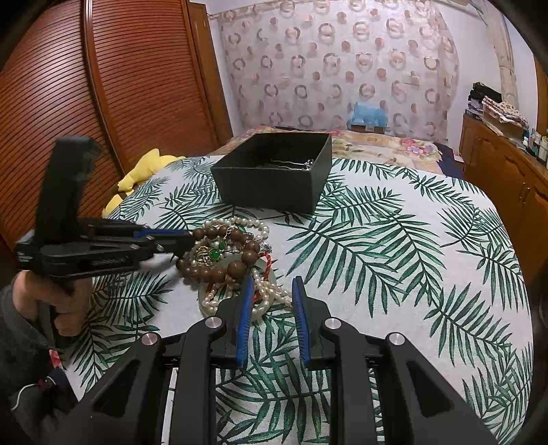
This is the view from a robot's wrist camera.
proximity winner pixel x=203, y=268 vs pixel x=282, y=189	pixel x=203, y=268
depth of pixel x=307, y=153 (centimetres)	31
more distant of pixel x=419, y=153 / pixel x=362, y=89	pixel x=362, y=89
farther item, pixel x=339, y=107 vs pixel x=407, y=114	pixel x=339, y=107
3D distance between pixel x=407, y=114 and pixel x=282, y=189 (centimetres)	200
